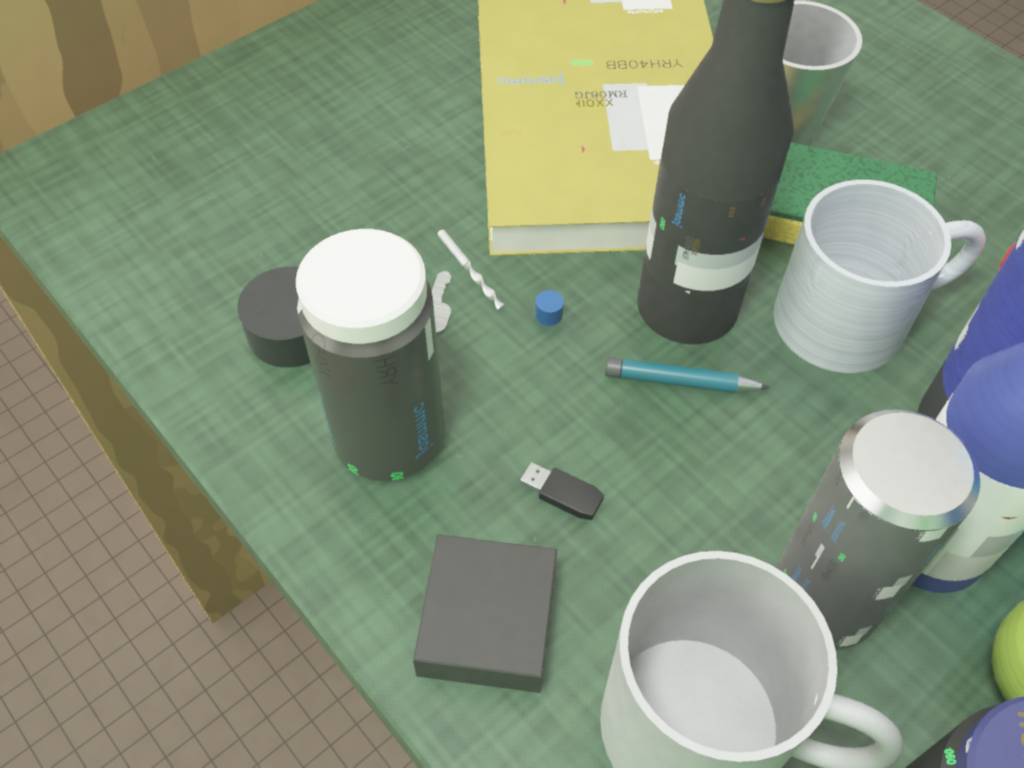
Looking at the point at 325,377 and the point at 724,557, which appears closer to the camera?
the point at 724,557

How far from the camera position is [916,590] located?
0.504 meters

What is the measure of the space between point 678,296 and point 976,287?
0.641ft

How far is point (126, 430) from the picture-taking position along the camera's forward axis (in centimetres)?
103.3

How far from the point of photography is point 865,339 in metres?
0.552

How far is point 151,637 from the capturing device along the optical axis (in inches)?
55.23

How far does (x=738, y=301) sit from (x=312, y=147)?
0.984 ft

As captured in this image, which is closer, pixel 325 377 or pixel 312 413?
pixel 325 377

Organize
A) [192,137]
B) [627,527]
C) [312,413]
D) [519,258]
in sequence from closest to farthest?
[627,527], [312,413], [519,258], [192,137]

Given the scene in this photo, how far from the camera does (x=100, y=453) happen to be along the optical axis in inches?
61.68

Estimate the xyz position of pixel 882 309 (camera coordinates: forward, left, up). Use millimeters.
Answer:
(531, -191, 38)

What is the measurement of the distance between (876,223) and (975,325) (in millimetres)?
108

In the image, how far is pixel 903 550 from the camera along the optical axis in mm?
393

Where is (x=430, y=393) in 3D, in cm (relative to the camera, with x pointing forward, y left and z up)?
(49.2, 3.9, -0.5)

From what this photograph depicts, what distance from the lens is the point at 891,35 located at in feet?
2.454

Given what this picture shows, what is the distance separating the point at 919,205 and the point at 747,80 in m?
0.156

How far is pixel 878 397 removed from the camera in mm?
568
